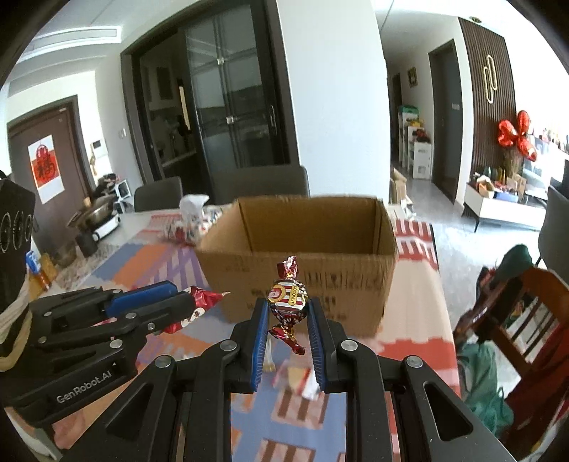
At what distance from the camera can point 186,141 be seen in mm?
2917

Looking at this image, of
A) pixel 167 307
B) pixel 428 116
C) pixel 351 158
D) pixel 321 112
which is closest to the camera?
pixel 167 307

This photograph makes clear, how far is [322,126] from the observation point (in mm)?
1213

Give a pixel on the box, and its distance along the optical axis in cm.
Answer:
(302, 256), 21.4 cm

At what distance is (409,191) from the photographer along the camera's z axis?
2.571 meters

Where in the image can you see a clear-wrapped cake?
[299, 380]

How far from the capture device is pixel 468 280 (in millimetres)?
1177

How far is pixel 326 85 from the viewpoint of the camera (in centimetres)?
105.1

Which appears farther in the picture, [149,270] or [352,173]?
[352,173]

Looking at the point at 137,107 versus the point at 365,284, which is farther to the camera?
the point at 137,107

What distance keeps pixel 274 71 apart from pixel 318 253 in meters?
1.381

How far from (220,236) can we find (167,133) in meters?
3.066

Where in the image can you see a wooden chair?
(544,292)

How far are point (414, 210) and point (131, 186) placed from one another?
121.54 inches

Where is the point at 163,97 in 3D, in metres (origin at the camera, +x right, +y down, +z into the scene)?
(-1.603, -1.895, 2.004)

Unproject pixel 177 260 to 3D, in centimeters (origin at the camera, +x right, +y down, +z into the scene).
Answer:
(-28.3, 4.1, 51.1)

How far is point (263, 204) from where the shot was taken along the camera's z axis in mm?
356

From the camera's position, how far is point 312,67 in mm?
999

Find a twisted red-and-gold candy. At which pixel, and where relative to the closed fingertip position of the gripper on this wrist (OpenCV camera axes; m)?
[288,299], offset (-0.001, -0.008, -0.017)

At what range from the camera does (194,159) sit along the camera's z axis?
8.157 feet

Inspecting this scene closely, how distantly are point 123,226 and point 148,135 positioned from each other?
1.424m
